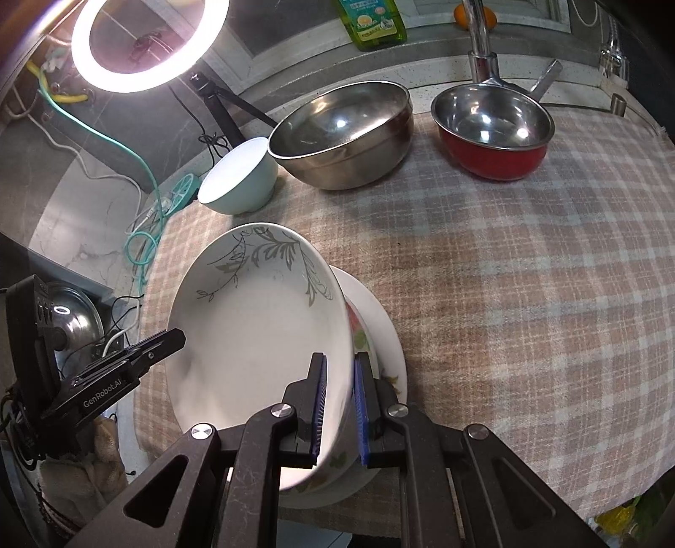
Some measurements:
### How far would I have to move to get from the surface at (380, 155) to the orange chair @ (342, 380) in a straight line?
No orange chair in view, so I can't say.

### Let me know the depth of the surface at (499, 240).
Maybe 17.4 cm.

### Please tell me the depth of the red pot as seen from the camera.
Looks like 18.0 cm.

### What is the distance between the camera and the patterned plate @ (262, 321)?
I'd say 18.3 cm.

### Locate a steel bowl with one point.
(342, 135)

